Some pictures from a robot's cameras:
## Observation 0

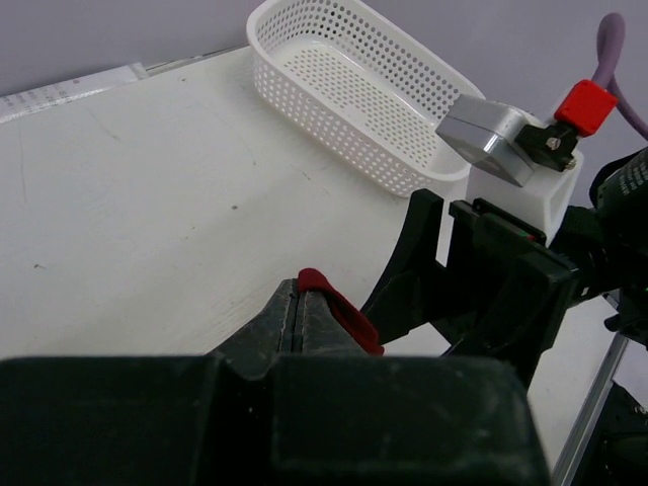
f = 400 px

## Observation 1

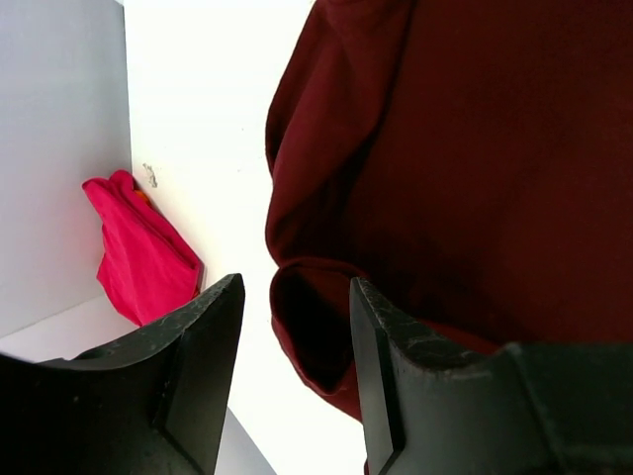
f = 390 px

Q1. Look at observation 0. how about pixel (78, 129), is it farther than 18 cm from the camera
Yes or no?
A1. Yes.

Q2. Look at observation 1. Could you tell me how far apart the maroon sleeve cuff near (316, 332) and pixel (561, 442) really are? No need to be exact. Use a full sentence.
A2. The 3D distance between the maroon sleeve cuff near (316, 332) and pixel (561, 442) comes to 18 cm.

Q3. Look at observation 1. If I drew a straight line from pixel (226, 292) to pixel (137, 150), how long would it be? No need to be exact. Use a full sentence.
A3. The estimated distance from pixel (137, 150) to pixel (226, 292) is 41 cm.

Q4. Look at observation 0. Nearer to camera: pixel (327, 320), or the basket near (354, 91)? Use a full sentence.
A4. Between pixel (327, 320) and the basket near (354, 91), the one closer to the camera is pixel (327, 320).

